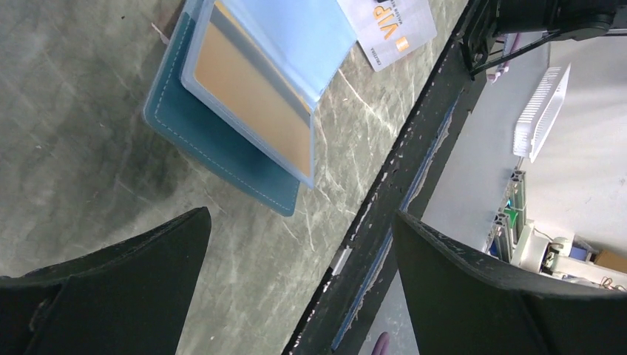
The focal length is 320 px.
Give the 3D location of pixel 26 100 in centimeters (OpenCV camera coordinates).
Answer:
(-10.7, -2.9, 11.8)

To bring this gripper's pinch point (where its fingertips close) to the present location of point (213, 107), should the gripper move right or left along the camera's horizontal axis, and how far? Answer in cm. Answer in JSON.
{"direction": "left", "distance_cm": 3.4}

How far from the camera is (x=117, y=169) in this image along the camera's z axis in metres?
0.145

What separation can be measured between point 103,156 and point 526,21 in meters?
0.467

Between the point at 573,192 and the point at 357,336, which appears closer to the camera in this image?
the point at 357,336

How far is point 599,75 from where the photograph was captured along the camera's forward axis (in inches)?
36.15

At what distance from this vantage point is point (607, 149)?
116.9 centimetres

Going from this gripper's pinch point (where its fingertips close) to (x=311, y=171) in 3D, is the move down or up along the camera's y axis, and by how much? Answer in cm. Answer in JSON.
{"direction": "up", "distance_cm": 2.2}

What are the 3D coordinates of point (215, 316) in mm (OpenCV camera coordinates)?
(-63, 88, 205)

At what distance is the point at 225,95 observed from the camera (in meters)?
0.135

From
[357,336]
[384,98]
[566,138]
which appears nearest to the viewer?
[384,98]

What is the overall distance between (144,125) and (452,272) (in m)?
0.142

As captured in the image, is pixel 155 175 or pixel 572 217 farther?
pixel 572 217

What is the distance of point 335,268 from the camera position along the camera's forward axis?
0.959 feet

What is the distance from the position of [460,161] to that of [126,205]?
0.439 m

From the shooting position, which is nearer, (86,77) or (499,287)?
(499,287)

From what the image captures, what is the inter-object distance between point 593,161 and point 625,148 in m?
0.146

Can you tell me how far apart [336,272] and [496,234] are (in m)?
0.610

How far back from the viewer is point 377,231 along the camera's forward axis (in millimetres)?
333

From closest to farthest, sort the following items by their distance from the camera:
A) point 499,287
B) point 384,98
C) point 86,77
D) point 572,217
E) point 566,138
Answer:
point 499,287, point 86,77, point 384,98, point 566,138, point 572,217

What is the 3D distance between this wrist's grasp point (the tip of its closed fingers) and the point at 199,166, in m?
0.066

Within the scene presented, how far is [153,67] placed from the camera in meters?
0.146

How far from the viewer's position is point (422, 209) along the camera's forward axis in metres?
0.397

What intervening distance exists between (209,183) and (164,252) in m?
0.080

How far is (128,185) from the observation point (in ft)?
0.492

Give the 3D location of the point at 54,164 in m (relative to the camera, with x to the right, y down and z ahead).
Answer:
(-0.105, -0.006, 0.128)

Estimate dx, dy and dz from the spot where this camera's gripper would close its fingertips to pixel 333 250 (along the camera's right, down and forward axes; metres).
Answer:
(0.025, 0.046, 0.136)
